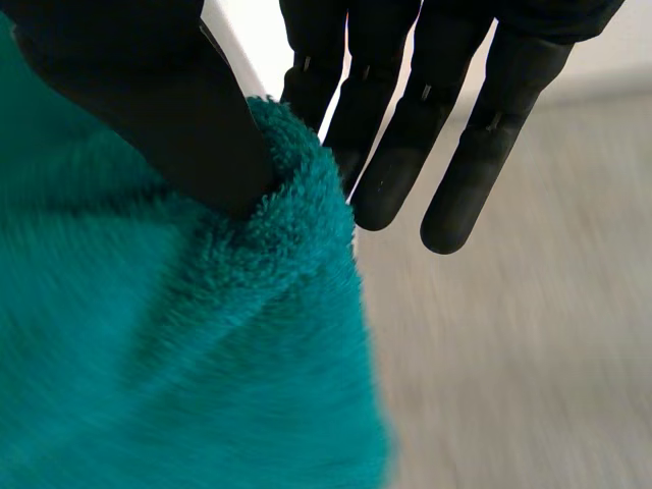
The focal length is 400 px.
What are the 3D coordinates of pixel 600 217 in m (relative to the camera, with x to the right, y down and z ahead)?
(0.461, -0.039, 0.659)

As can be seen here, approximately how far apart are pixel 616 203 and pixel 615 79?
0.282 m

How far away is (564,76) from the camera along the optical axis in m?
0.788

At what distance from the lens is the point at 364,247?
773 mm

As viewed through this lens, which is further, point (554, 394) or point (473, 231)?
point (473, 231)

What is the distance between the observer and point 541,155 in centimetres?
74.6

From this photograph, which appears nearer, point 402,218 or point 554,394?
point 554,394

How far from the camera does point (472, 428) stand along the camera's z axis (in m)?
0.577

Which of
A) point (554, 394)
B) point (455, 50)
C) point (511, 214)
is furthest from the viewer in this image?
point (511, 214)

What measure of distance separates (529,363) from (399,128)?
57.4 centimetres

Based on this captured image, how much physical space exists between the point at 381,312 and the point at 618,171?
0.476 metres

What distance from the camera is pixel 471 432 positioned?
574 millimetres

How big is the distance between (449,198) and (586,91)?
0.851 metres

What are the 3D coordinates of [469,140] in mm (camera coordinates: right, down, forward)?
(49, -33, 133)

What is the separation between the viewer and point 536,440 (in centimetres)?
54.6

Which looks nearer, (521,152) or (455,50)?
(455,50)

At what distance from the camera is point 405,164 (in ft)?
0.475

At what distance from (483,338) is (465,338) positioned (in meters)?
0.027

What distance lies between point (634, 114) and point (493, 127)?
0.813 meters

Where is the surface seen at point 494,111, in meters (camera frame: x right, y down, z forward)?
(0.055, -0.042, 0.128)

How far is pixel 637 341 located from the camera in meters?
0.563

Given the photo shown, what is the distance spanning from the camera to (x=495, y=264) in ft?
2.222

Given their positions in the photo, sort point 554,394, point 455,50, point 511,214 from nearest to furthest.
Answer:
1. point 455,50
2. point 554,394
3. point 511,214
